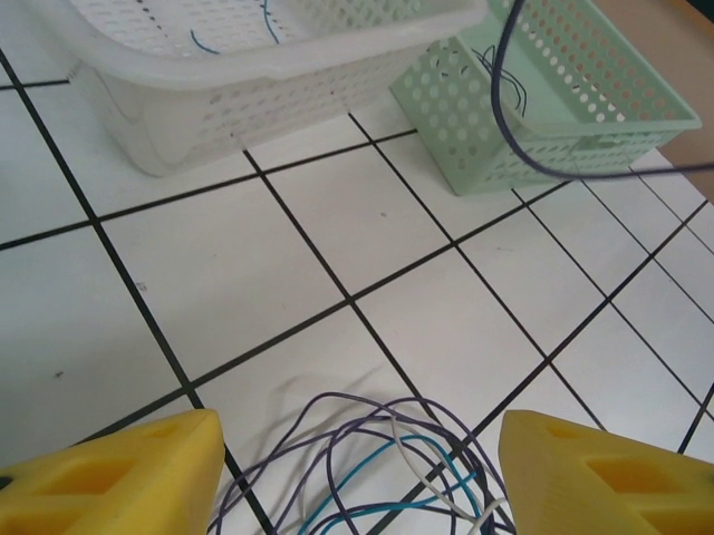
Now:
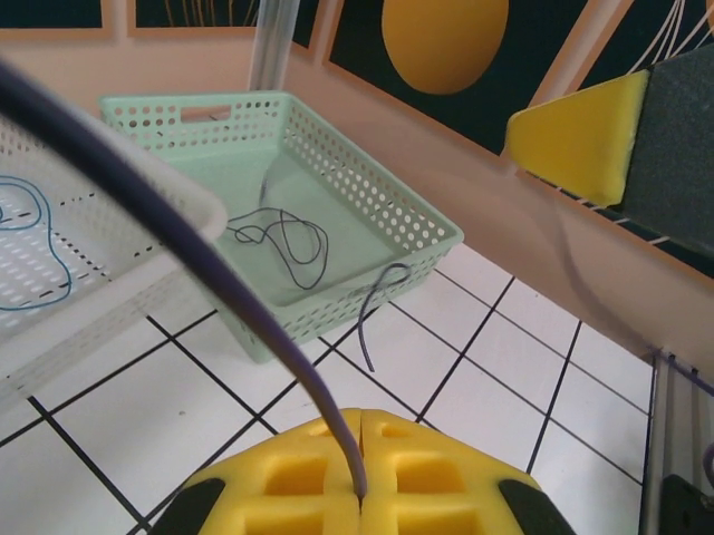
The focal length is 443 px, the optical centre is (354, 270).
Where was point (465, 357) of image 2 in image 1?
[656, 260]
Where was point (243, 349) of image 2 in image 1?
[443, 175]
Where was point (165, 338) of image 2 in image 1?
[367, 140]
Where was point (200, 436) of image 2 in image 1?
[401, 241]
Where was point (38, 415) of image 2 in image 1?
[253, 170]
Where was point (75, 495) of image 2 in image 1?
[289, 253]
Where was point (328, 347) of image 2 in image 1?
[521, 202]
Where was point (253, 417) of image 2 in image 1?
[450, 242]
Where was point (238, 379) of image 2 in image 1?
[436, 202]
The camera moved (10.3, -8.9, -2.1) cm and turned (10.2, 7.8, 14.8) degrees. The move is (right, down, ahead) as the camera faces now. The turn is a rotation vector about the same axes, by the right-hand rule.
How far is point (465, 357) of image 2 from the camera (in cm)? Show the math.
In image 1: (656, 260)
Lens distortion: small
Without the rotation = (656, 260) rotated by (-10.2, -7.8, -14.8) degrees = (573, 272)
Disparity in x = 573 - 465 = 108 px
Pixels from centre = 573 - 354 = 219 px
Depth = (focal length × move right - pixels from centre × move ahead) / disparity = (443 × 10.3 - 219 × (-2.1)) / 108 = (4562.9 - (-459.9)) / 108 = 5022.8 / 108 = 46.5 cm
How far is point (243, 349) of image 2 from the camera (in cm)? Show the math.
In image 1: (443, 175)
Lens distortion: small
Without the rotation = (443, 175) rotated by (-10.2, -7.8, -14.8) degrees = (365, 244)
Disparity in x = 365 - 243 = 122 px
Pixels from centre = 365 - 354 = 11 px
Depth = (focal length × move right - pixels from centre × move ahead) / disparity = (443 × 10.3 - 11 × (-2.1)) / 122 = (4562.9 - (-23.1)) / 122 = 4586 / 122 = 37.6 cm
